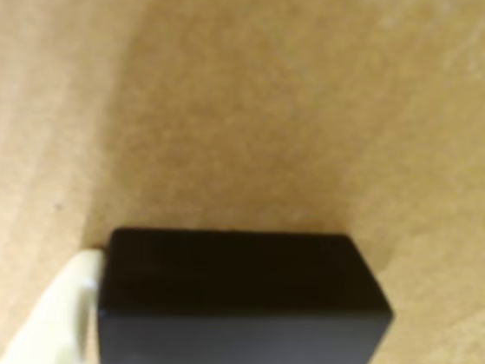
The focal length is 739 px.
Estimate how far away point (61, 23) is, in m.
0.088
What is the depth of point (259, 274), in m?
0.102
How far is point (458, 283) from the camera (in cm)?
12.5
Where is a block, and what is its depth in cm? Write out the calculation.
Location: (242, 303)
Opposite edges: (99, 307), (390, 307)
Span in the image = 390 - 99 = 291 px
True span: about 3.9 cm
Depth = focal length * true span / span in the image = 739 * 3.9 / 291 = 9.9 cm
